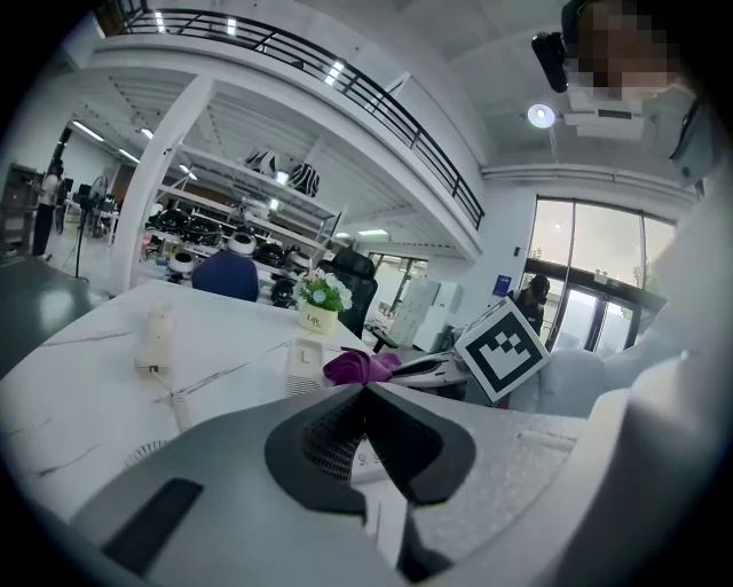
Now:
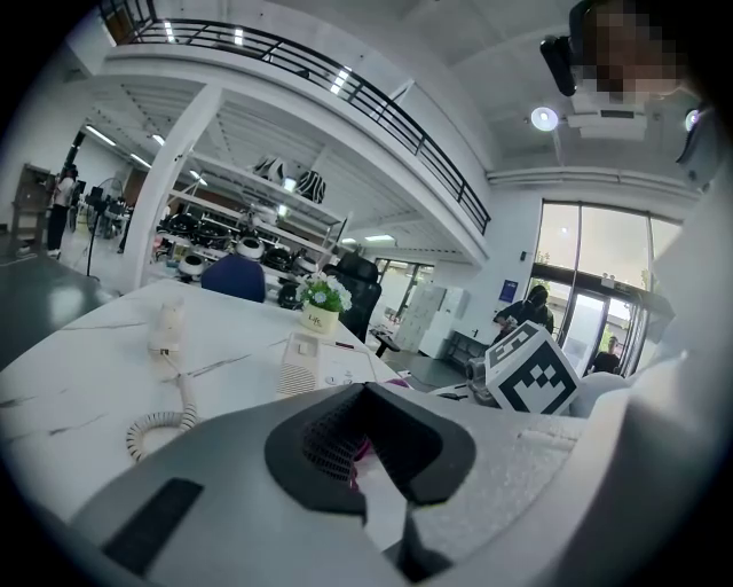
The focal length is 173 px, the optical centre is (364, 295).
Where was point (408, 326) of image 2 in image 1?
[402, 320]
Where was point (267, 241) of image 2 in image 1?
[259, 236]
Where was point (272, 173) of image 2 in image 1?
[263, 166]
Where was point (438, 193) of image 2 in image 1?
[433, 187]
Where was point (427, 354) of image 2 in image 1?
[421, 349]
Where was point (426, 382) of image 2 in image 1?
hidden
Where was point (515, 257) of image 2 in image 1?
[509, 252]
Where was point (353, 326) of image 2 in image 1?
[350, 323]
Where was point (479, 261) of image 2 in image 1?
[472, 256]
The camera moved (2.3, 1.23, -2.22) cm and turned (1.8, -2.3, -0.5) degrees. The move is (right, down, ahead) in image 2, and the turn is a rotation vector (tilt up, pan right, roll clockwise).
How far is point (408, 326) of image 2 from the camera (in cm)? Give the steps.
In image 1: (402, 320)
Lens distortion: small
Corrected for the turn = (402, 320) rotated by (-1.8, 2.3, 0.5) degrees = (409, 326)
Shift in x = 409 - 408 = 1 px, too small to triangulate
Estimated depth ≈ 425.3 cm
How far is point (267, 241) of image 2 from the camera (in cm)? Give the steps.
In image 1: (259, 236)
Lens distortion: too large to triangulate
Estimated depth ≈ 191.9 cm
